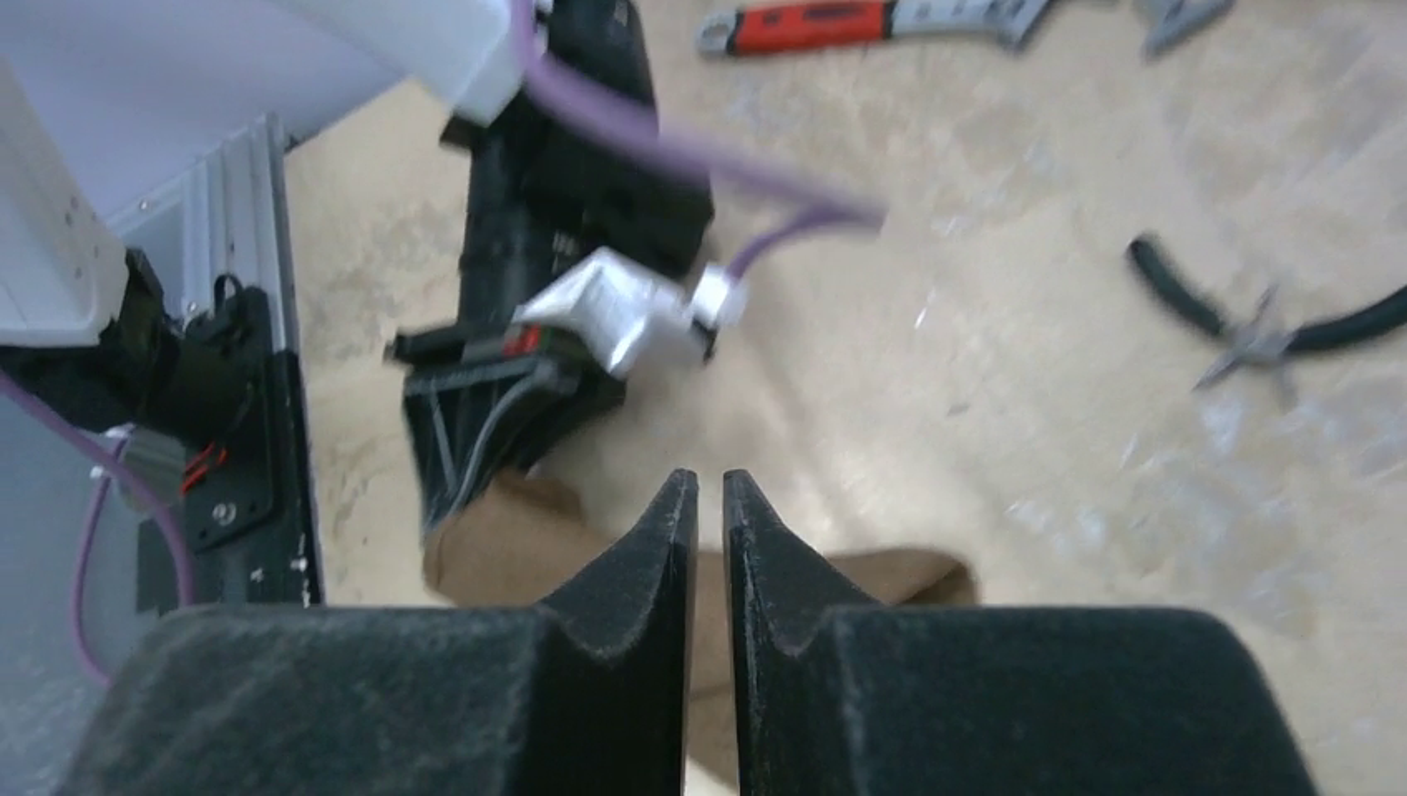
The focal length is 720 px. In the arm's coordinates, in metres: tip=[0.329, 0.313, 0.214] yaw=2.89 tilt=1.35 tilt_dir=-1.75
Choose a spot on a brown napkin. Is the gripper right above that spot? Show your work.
Brown napkin: pixel (505, 551)
Where the gripper would land: (861, 625)
Gap right in the picture ~ -0.151 m
Gap up in the picture ~ 0.033 m
Picture right, in the arm's axes = (cos(yaw), sin(yaw)) = (cos(2.89), sin(2.89)) = (-0.969, 0.249)
Picture up, in the arm's axes = (-sin(yaw), cos(yaw)) = (-0.249, -0.969)
Move = gap right * picture right + gap up * picture up = -0.151 * (-0.969, 0.249) + 0.033 * (-0.249, -0.969) = (0.138, -0.070) m
Target = tip + move = (0.329, 0.313) + (0.138, -0.070) = (0.467, 0.243) m
Distance to move = sqrt(0.138**2 + (-0.070)**2) = 0.155 m
Lined up (within 0.02 m)? 0.155 >= 0.02, so no
